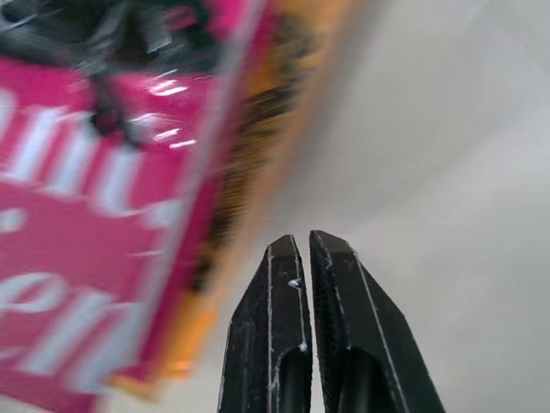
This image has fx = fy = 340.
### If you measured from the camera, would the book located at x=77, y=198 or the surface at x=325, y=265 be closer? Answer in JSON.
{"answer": "surface at x=325, y=265"}

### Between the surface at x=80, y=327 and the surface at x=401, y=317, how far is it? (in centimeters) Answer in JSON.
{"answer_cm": 10.4}

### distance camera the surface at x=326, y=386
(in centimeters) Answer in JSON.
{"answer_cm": 6.9}

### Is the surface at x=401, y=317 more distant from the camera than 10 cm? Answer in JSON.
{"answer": false}

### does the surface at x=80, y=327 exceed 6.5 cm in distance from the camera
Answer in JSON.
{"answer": true}

